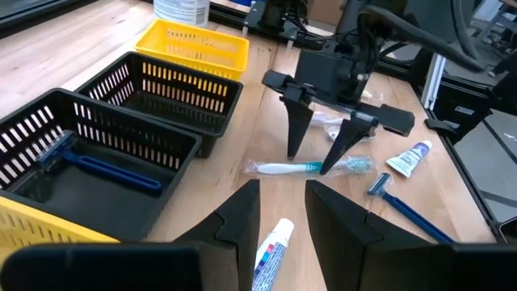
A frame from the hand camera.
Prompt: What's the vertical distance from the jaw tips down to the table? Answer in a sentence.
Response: The tips are 148 millimeters up.

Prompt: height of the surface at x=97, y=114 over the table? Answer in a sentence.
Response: It's 44 millimeters up.

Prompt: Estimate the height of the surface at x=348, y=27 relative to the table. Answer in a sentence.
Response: It's 155 millimeters up.

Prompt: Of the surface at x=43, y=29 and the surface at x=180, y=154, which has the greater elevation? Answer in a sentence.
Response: It's the surface at x=180, y=154.

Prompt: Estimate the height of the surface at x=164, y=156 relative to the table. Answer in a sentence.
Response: It's 21 millimeters up.

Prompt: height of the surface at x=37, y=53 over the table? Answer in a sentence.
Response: Its height is 0 millimeters.

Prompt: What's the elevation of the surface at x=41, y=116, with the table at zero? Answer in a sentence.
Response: It's 41 millimeters up.

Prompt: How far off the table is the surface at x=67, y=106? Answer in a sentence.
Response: It's 43 millimeters up.

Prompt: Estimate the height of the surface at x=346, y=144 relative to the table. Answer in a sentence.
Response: Its height is 61 millimeters.

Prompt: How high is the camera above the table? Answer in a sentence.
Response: It's 234 millimeters up.

